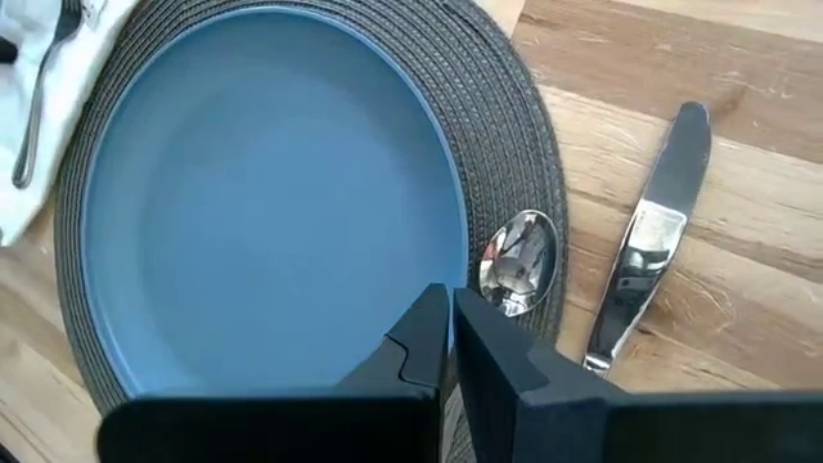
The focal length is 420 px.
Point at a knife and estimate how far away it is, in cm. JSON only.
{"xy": [650, 259], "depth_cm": 18.3}
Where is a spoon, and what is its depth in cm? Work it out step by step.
Pixel: (518, 259)
Endpoints: (489, 243), (553, 280)
Apparent span = √((553 - 489)² + (280 - 243)²) = 74 px
Physical span ≈ 3.3 cm
Depth = focal length × physical span / apparent span = 420 × 3.3 / 74 = 18.7 cm
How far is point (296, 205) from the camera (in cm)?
24.5
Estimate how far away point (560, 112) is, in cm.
19.7
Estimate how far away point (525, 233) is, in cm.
19.4
